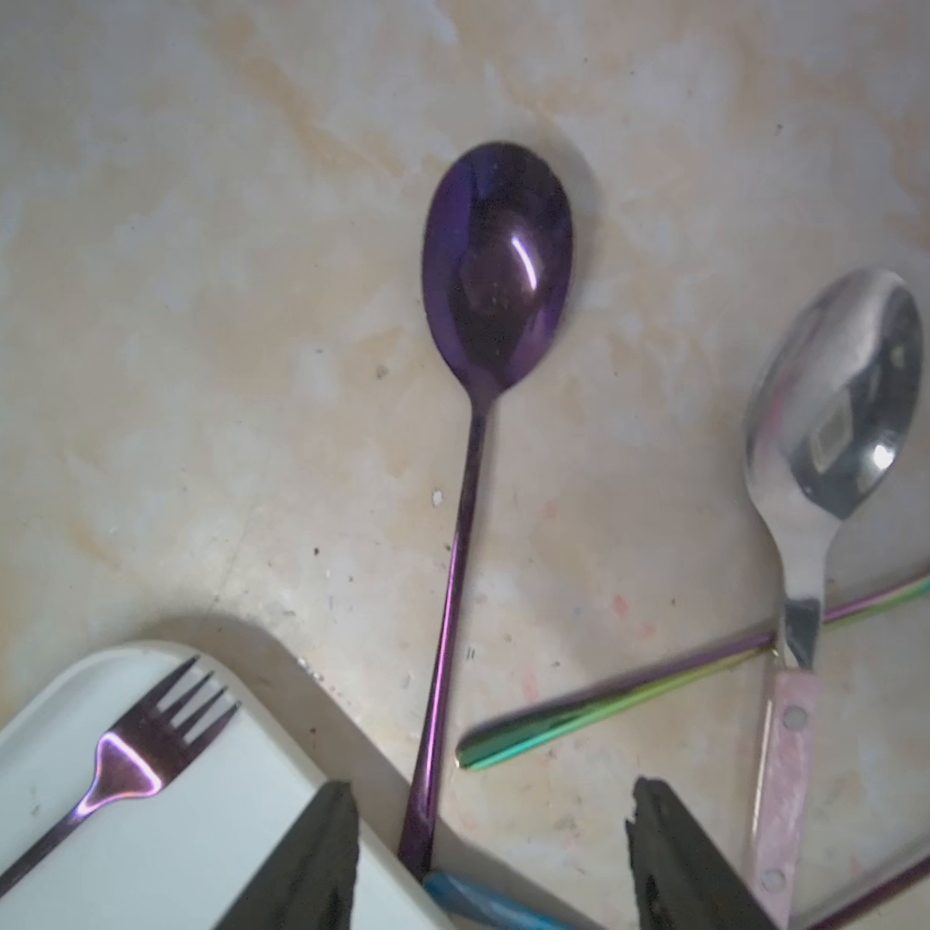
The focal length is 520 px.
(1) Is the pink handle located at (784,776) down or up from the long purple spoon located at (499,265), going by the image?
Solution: down
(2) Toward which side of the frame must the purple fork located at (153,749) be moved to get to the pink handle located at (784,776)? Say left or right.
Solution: right
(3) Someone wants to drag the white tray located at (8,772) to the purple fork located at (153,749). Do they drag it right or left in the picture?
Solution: right
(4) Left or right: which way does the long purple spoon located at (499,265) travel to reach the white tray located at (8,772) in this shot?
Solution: left
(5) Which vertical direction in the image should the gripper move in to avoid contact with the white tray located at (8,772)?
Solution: up
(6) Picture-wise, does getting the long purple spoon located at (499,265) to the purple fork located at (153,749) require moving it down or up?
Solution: down
